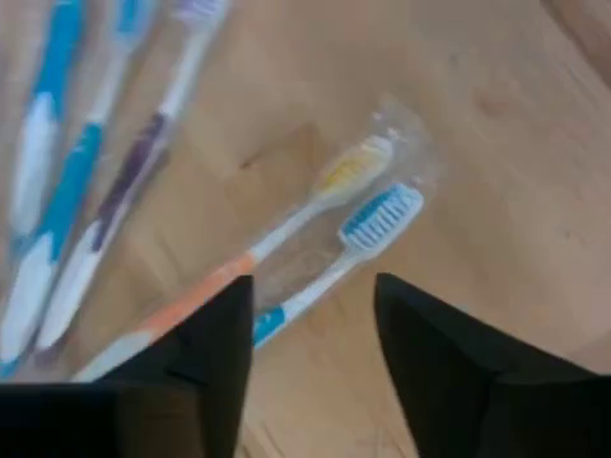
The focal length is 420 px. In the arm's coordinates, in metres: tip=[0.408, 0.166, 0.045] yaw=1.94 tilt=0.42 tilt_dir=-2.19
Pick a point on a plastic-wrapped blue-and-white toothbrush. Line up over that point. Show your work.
Plastic-wrapped blue-and-white toothbrush: pixel (371, 229)
Spot straight below the gripper: (342, 273)
Error right in the picture ≈ 0.011 m
Error up in the picture ≈ 0.017 m
Picture right, in the arm's axes = (cos(yaw), sin(yaw)) = (cos(1.94), sin(1.94)) = (-0.361, 0.933)
Picture up, in the arm's axes = (-sin(yaw), cos(yaw)) = (-0.933, -0.361)
Move = error right * picture right + error up * picture up = 0.011 * (-0.361, 0.933) + 0.017 * (-0.933, -0.361) = (-0.020, 0.004) m
Goal = tip + move = (0.408, 0.166) + (-0.020, 0.004) = (0.388, 0.170) m
Distance to move = sqrt((-0.020)^2 + 0.004^2) = 0.02040 m
Lined up already (within 0.02 m)? 0.02040 >= 0.02, so no
